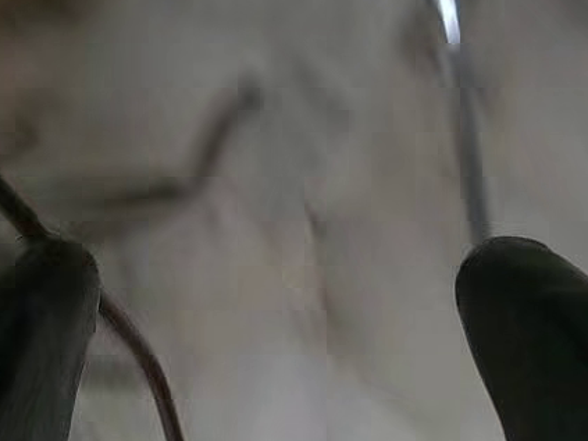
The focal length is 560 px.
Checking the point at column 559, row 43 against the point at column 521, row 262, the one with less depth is the point at column 521, row 262.
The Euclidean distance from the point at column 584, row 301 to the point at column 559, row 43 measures 81.2 centimetres.
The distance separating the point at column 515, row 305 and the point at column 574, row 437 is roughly 2.0 centimetres.
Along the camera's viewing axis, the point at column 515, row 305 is 8.6 centimetres out.
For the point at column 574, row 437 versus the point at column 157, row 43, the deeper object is the point at column 157, row 43.
